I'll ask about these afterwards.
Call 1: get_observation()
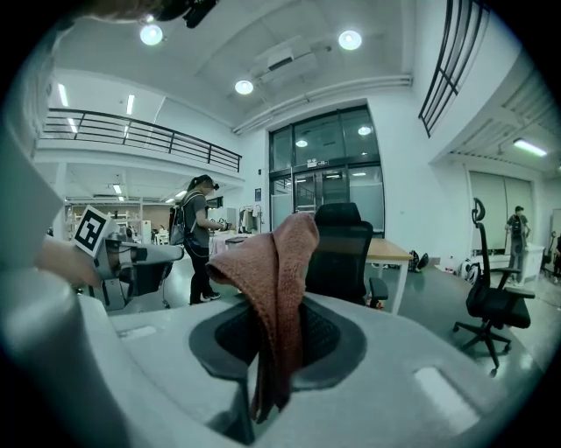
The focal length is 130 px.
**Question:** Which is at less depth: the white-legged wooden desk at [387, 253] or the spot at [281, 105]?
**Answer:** the white-legged wooden desk at [387, 253]

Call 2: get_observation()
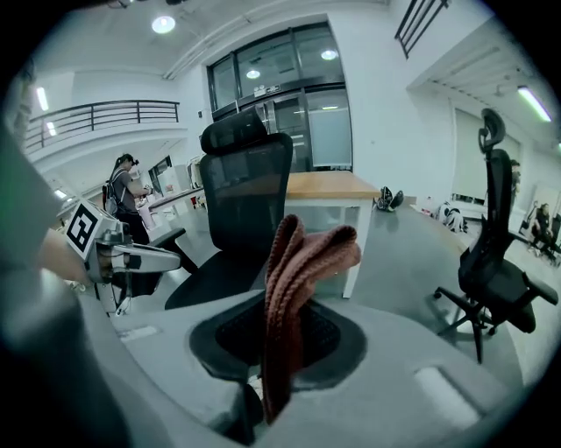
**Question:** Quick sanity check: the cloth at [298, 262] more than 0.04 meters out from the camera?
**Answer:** yes

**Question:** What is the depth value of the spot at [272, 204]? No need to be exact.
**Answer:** approximately 0.5 meters

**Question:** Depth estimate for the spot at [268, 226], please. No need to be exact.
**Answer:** approximately 0.6 meters

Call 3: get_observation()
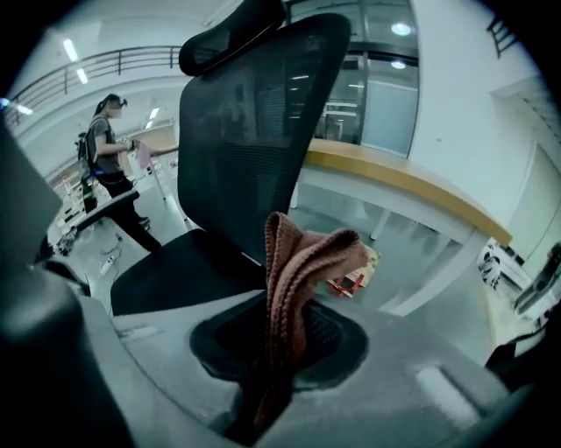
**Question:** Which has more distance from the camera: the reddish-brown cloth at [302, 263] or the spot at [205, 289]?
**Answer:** the spot at [205, 289]

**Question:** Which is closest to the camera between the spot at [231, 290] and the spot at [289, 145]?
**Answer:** the spot at [289, 145]

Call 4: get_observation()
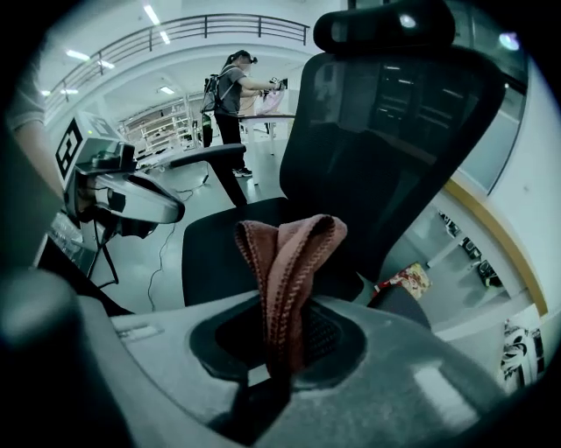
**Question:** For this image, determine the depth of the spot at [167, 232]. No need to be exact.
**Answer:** approximately 1.0 meters

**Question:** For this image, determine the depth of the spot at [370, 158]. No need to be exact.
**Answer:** approximately 0.2 meters

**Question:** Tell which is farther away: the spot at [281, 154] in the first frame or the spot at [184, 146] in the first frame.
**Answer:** the spot at [281, 154] in the first frame

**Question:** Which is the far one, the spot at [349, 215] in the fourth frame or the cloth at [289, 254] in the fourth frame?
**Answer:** the spot at [349, 215] in the fourth frame

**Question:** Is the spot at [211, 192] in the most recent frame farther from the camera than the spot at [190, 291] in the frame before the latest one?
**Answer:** yes

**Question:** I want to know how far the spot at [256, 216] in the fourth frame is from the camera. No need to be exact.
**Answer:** approximately 0.5 meters

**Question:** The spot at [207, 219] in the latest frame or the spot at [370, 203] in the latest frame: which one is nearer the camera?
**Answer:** the spot at [370, 203] in the latest frame

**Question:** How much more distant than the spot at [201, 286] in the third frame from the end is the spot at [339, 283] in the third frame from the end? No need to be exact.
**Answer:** approximately 0.5 meters

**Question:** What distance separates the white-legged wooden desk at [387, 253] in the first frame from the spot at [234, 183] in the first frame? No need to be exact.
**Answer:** approximately 4.6 meters

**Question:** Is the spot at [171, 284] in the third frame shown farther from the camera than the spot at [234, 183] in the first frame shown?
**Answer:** no

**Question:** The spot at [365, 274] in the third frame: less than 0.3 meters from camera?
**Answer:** no

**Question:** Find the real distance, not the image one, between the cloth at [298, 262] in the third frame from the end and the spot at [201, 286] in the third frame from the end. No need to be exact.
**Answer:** approximately 0.6 meters

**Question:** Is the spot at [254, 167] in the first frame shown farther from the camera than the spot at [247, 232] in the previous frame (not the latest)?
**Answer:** yes

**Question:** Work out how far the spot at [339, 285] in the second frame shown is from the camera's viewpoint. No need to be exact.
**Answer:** approximately 1.0 meters

